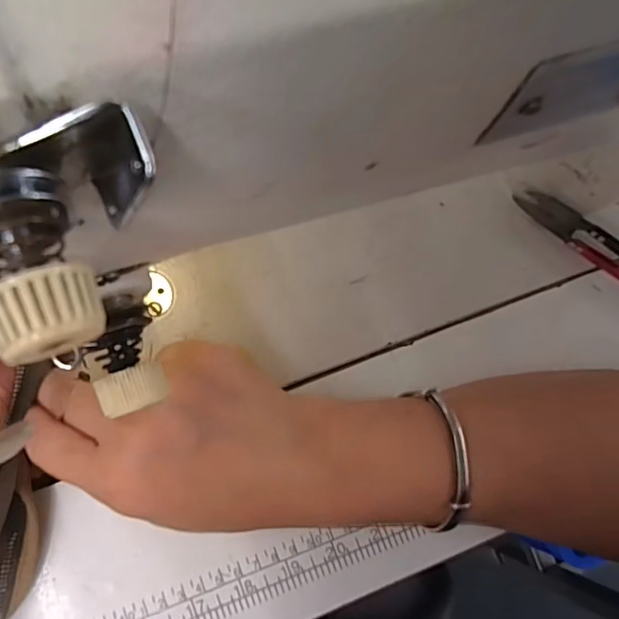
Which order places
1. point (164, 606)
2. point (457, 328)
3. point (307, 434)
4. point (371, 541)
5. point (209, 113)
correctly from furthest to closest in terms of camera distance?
1. point (457, 328)
2. point (371, 541)
3. point (164, 606)
4. point (307, 434)
5. point (209, 113)

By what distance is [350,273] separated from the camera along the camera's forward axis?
30.1 cm

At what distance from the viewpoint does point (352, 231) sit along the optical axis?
305 millimetres

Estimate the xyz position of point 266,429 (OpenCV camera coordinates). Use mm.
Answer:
(-18, 49, 214)

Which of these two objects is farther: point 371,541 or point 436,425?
point 371,541

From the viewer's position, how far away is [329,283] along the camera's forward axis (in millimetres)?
298

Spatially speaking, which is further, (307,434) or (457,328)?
(457,328)

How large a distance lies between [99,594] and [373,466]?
0.151 m

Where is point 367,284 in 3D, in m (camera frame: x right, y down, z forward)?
(0.030, -0.013, 0.303)

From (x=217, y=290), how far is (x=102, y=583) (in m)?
0.160

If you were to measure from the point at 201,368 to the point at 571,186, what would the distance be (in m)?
0.215

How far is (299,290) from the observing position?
29.3cm

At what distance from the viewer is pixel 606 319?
33.0 cm

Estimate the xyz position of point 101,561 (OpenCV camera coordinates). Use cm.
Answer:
(-10.3, 12.6, 24.3)

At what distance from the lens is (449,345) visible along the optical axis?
0.302 metres

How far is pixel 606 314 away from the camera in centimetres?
33.0

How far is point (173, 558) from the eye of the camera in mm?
253

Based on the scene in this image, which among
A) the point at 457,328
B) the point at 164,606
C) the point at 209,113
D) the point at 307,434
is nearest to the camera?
the point at 209,113

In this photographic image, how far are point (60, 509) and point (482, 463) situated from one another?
19.7cm

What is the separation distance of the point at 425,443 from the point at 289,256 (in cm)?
12.3

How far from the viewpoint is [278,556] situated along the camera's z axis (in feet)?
0.870

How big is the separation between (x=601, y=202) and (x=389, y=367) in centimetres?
13.7

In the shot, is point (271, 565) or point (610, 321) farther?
point (610, 321)
